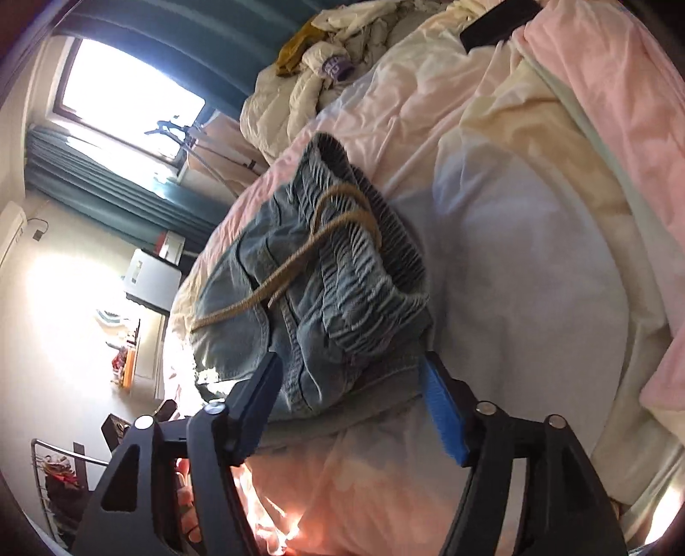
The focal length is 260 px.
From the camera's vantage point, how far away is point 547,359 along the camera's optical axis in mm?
103

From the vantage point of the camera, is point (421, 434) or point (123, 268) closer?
point (421, 434)

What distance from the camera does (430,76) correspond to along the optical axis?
0.23m

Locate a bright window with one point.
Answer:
(129, 94)

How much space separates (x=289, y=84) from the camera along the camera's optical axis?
0.76 metres

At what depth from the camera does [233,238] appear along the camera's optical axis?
0.48 metres

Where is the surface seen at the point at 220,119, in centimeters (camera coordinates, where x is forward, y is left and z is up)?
(105.1, 66.8, 88.2)

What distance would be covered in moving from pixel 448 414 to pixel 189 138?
1470mm

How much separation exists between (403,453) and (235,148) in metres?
1.37

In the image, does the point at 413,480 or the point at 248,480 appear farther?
the point at 248,480

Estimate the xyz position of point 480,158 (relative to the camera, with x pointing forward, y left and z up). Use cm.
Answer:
(15.7, -9.7, 9.4)

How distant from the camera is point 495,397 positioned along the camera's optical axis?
121 mm

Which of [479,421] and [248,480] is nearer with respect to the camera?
[479,421]

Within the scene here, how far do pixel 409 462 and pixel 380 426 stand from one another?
38 millimetres

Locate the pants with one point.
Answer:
[308,291]

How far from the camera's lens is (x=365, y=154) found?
0.27 metres

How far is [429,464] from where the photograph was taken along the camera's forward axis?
0.13 meters

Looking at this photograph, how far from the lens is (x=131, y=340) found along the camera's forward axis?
3.798ft

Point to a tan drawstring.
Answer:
[300,261]

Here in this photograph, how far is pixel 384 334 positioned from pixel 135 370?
1495 millimetres
